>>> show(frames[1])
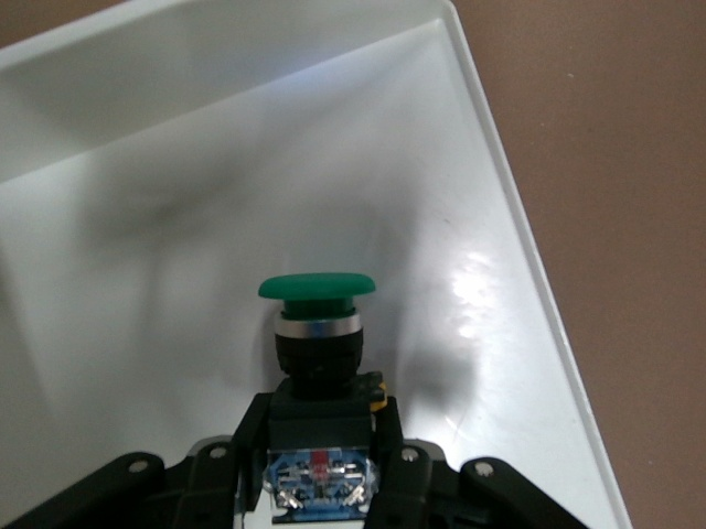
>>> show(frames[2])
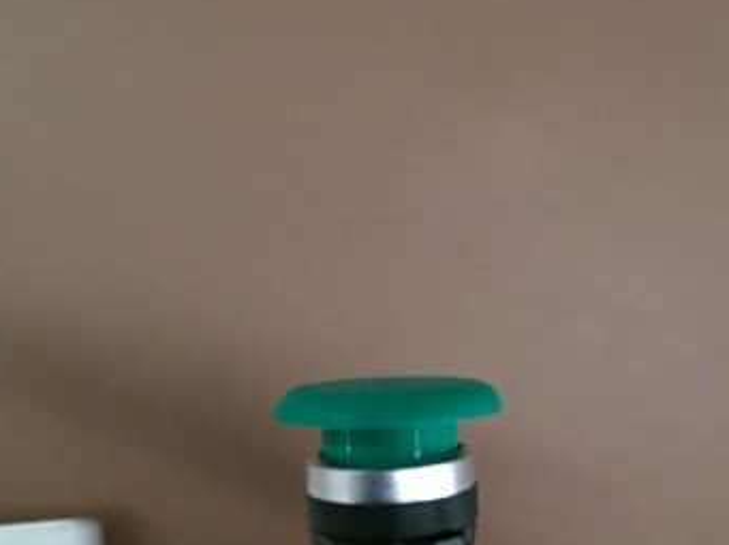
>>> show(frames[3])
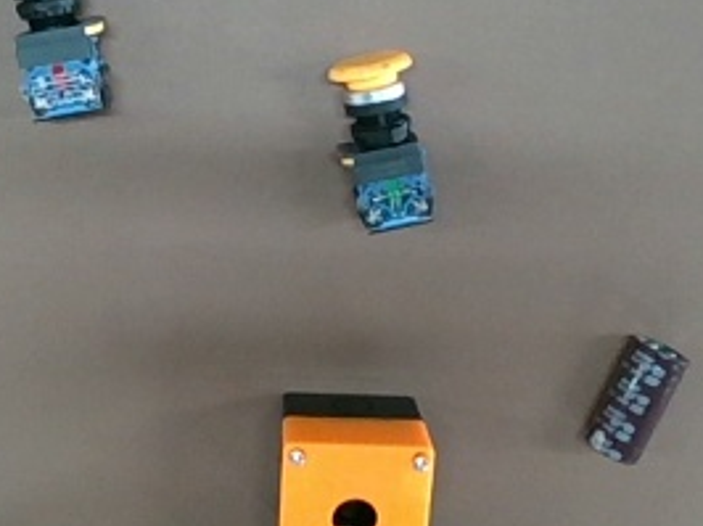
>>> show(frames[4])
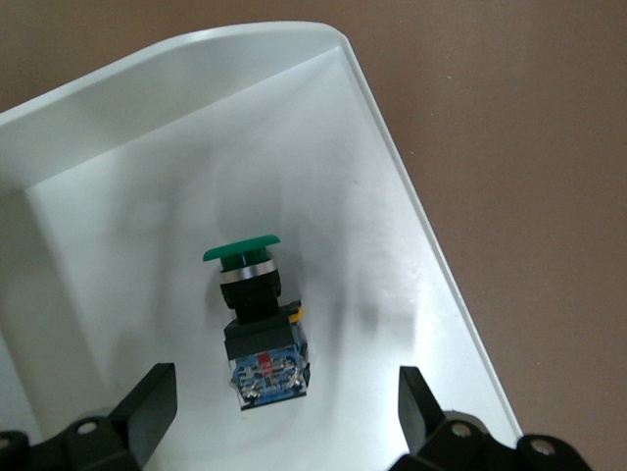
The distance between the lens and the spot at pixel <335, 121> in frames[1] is sixteen centimetres.
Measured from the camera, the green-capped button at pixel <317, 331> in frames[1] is thirteen centimetres away.
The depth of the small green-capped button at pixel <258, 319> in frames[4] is eighteen centimetres.
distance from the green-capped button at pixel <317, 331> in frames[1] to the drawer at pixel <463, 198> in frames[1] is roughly eight centimetres
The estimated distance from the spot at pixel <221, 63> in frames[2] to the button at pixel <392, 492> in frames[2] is thirty centimetres.
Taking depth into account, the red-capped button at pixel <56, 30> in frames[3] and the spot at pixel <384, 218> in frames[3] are seventeen centimetres apart.
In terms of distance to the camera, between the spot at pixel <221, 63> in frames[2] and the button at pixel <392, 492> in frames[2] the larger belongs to the spot at pixel <221, 63> in frames[2].
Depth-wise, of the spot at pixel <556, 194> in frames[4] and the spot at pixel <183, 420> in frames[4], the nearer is the spot at pixel <183, 420> in frames[4].
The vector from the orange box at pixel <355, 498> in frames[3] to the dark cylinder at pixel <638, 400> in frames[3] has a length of sixteen centimetres.
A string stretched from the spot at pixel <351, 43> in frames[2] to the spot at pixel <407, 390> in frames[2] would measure twenty-seven centimetres.
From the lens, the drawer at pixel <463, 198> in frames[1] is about sixteen centimetres away.
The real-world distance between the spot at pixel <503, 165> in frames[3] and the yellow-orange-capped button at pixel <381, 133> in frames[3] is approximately seven centimetres.
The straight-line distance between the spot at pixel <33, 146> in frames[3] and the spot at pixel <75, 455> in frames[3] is seventeen centimetres.
